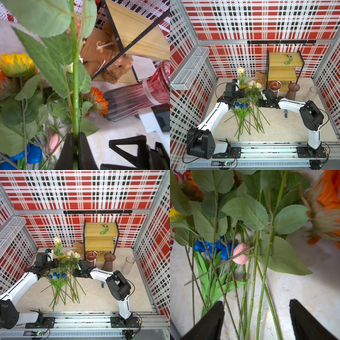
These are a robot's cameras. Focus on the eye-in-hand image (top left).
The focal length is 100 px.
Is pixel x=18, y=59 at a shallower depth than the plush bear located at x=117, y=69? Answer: Yes
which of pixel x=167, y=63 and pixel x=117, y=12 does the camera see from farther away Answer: Pixel x=117, y=12
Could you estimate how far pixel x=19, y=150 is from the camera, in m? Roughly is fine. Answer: 0.18 m
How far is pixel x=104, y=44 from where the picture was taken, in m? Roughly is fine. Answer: 0.34 m
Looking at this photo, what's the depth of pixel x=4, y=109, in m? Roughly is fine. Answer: 0.17 m
